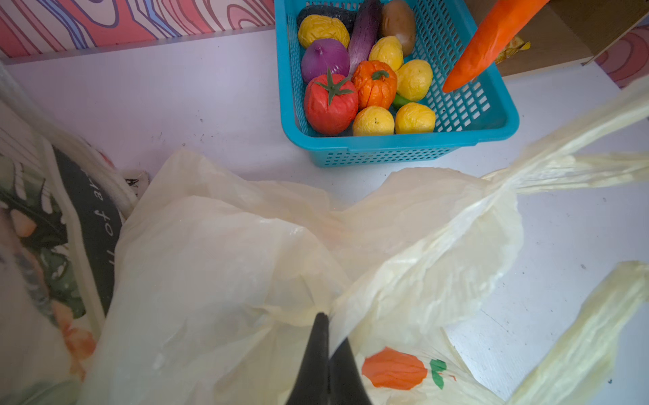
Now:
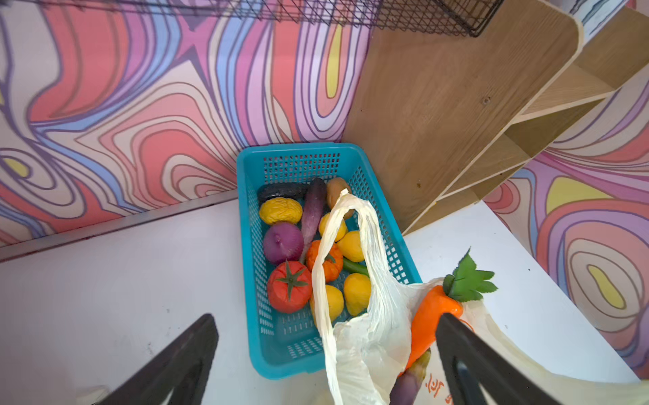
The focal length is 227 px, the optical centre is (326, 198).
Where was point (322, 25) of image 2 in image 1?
out of view
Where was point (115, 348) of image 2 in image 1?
[153, 142]
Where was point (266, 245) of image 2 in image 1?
[305, 61]
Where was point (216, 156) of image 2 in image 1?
out of view
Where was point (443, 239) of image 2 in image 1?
[530, 98]
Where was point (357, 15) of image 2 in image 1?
out of view
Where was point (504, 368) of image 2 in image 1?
on the gripper
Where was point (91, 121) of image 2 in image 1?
out of view
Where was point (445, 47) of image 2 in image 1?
out of view
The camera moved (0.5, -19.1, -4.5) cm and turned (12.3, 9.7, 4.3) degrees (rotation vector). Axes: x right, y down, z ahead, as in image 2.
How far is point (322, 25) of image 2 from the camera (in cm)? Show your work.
In image 1: out of view, so can't triangulate
Depth ≈ 36.2 cm
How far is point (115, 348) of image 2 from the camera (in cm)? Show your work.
In image 1: (153, 142)
Lens distortion: small, but non-square pixels can throw off triangulation
Depth ≈ 32.7 cm
